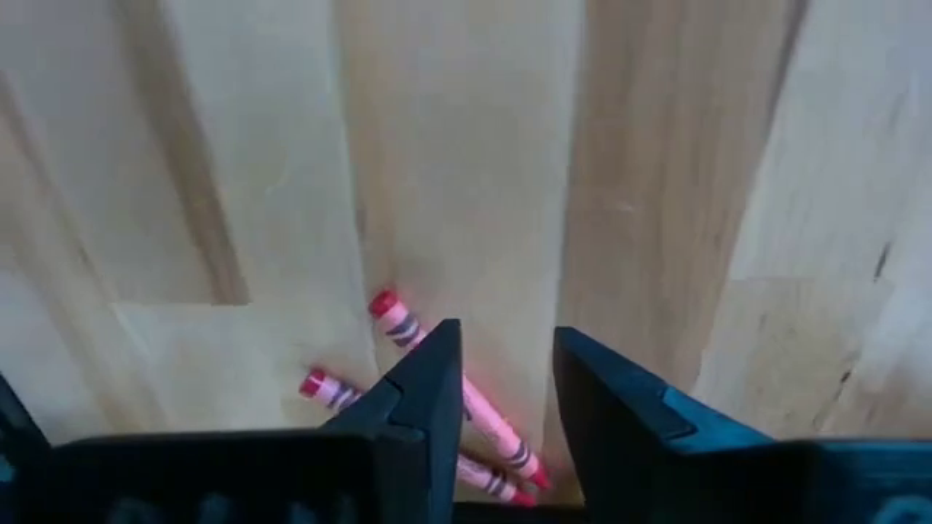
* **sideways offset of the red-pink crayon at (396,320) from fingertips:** left by 3 centimeters
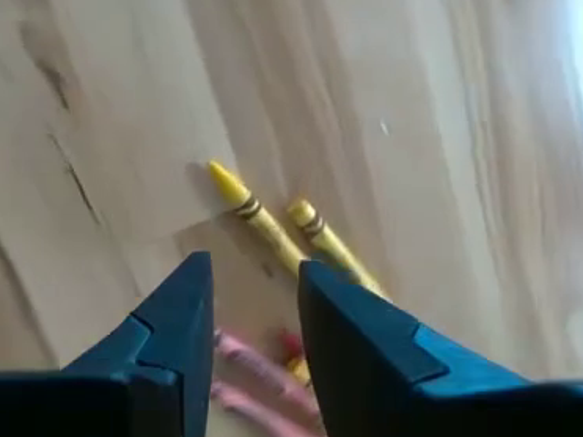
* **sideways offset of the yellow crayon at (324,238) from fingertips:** right by 3 centimeters
